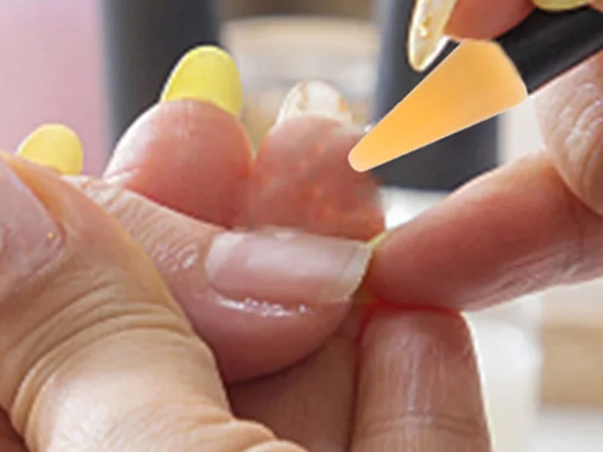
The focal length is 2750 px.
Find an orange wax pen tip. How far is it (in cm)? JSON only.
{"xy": [443, 103], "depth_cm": 28.9}
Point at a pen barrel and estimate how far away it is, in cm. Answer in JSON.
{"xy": [560, 41], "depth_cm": 28.6}
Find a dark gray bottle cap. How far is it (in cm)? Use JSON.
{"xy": [394, 13], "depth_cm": 41.9}
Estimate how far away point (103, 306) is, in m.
0.28
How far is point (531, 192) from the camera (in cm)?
32.3
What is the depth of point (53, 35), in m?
0.40
